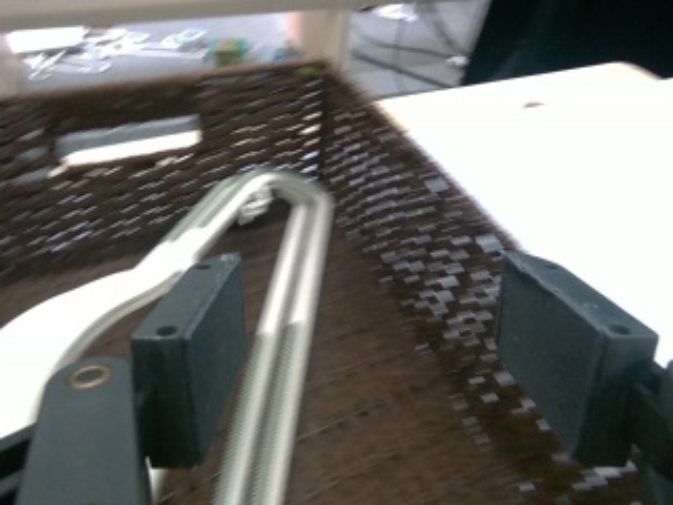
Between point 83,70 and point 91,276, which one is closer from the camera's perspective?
point 91,276

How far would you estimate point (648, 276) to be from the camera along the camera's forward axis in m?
0.352

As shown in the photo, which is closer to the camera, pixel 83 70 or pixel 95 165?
pixel 95 165

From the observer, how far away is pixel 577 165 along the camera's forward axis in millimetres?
450

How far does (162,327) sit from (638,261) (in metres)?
0.396

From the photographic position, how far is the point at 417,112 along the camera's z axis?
0.529m

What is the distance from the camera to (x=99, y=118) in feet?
0.871

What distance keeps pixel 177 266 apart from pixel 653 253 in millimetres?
367

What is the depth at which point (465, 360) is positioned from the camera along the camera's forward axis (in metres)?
0.242

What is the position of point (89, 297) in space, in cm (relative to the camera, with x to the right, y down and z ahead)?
(-11.7, 2.1, 21.5)

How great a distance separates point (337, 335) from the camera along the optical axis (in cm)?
28.6

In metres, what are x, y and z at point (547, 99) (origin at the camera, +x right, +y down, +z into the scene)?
(0.270, -0.195, 0.579)

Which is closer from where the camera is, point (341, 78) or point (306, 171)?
point (341, 78)

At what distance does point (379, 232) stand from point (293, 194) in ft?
0.296

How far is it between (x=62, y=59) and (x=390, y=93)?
52.82 inches

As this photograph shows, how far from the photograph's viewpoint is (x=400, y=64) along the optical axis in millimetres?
1986

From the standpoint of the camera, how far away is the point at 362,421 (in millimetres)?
249

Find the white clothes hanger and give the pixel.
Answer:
[181, 249]
